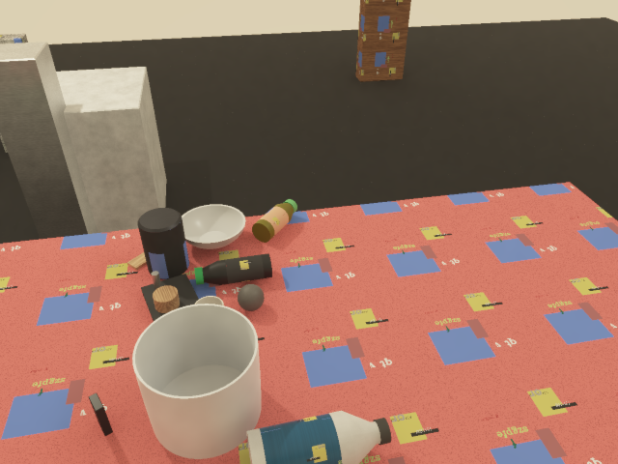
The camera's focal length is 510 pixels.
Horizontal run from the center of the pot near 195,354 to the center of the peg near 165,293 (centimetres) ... 21.1
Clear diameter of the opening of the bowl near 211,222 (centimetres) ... 12.3
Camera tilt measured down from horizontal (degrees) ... 36
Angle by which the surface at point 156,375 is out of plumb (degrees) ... 1
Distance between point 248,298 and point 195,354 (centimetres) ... 13.0
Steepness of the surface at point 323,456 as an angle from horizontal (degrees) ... 53
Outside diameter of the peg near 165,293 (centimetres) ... 4.0
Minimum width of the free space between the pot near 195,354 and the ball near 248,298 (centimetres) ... 10.4
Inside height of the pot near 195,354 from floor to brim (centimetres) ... 11.9
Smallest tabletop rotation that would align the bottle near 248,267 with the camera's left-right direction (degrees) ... 14
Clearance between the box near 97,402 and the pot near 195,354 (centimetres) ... 4.8
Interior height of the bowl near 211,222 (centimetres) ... 3.9
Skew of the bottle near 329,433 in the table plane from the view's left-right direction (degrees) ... 14
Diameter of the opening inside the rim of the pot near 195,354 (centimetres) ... 14.5
